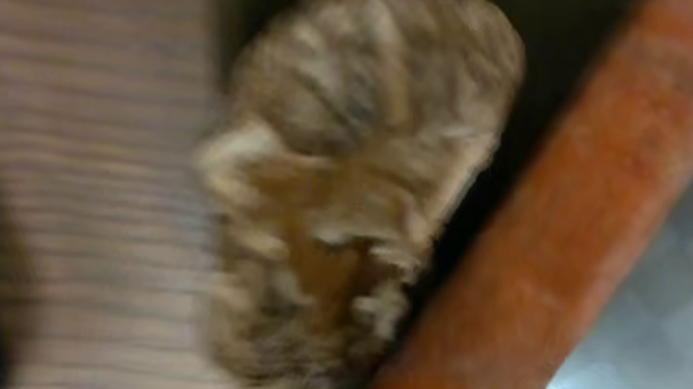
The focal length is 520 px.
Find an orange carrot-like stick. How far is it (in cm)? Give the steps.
Location: (505, 320)
Edges: (492, 220), (607, 298)
Span in the image = √((607 - 492)² + (298 - 220)²) = 139 px
Physical span ≈ 2.2 cm
Distance = focal length · physical span / span in the image = 520 · 2.2 / 139 = 8.2 cm
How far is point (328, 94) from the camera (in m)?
0.07
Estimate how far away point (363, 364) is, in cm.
8.2
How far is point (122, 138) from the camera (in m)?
0.09
